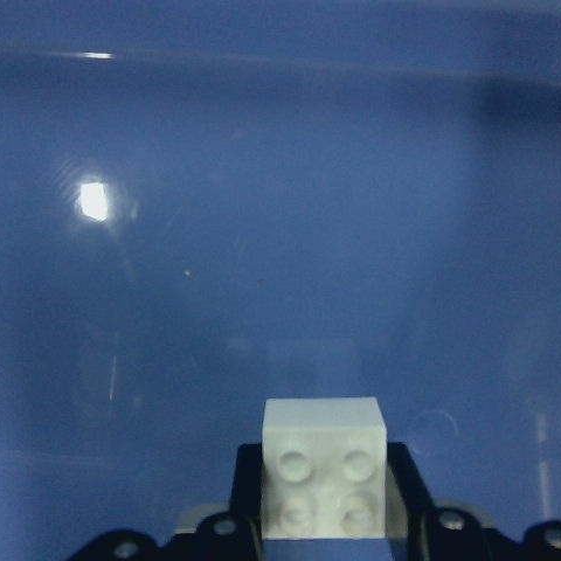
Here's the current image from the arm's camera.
<question>Hey, how wide's the block, in centimeters? Number only.</question>
<answer>3.2</answer>
